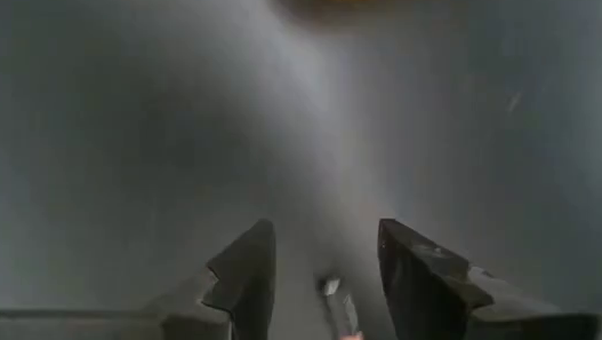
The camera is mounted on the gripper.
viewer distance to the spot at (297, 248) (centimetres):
22.5
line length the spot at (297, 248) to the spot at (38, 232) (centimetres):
14.8
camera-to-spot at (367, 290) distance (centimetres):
24.0
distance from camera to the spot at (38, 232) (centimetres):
20.2
